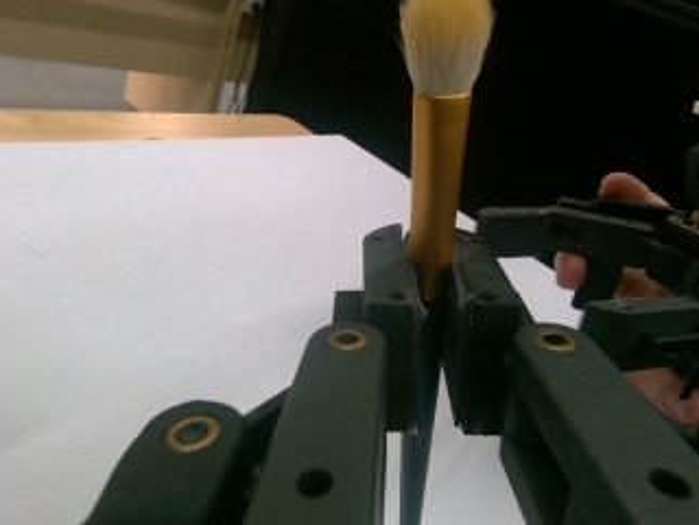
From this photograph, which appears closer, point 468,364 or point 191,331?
point 468,364

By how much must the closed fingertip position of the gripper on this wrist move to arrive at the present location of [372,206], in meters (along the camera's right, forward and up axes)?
(0.008, 0.369, 0.058)

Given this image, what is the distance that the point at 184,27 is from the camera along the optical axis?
1.632 metres

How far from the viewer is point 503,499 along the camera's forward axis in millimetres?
239

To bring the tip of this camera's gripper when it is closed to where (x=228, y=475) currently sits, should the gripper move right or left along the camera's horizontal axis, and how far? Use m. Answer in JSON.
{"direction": "left", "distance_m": 0.029}

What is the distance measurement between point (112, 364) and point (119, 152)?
0.229 meters

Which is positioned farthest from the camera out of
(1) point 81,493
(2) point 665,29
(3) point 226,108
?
(3) point 226,108

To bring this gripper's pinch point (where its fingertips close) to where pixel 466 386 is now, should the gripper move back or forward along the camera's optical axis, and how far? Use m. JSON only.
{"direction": "back", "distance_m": 0.030}

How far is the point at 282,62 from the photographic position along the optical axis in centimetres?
144.0

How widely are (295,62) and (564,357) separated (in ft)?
4.860

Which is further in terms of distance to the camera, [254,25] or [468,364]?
[254,25]

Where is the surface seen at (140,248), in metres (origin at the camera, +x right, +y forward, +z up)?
(-0.131, 0.304, 0.009)

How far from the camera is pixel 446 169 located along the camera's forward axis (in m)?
0.084

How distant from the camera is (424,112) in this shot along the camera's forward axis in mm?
81

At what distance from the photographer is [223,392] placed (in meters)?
0.236

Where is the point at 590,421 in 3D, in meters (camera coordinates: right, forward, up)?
(0.028, 0.054, -0.019)

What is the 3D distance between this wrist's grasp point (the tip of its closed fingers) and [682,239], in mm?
155

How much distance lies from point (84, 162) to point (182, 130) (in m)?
0.175

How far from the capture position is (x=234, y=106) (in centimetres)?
189.6

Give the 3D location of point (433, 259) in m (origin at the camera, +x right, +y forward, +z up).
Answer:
(0.016, 0.091, 0.001)

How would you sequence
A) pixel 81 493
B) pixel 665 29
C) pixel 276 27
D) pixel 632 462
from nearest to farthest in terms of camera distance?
pixel 632 462 → pixel 81 493 → pixel 665 29 → pixel 276 27

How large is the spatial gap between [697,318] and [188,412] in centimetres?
16.9

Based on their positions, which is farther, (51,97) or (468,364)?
(51,97)

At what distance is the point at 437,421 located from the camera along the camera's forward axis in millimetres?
270

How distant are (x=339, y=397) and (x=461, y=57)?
5.6cm

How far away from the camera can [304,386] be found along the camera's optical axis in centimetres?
6.4

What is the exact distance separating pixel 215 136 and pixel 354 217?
20.5cm
